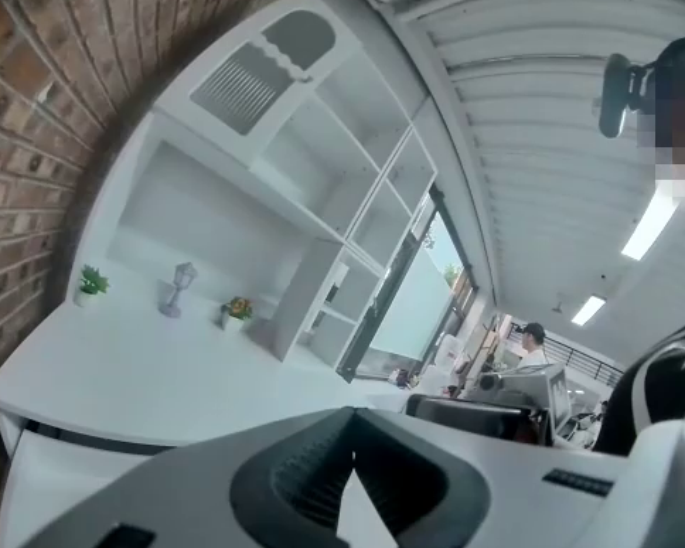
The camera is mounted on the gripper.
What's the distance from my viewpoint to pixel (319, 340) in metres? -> 1.03
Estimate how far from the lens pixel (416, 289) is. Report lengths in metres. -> 2.47
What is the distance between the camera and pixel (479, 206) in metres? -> 2.18
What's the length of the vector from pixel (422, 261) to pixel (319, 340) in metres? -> 1.77
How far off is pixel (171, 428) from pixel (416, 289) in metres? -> 2.52
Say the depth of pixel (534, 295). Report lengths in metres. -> 3.18
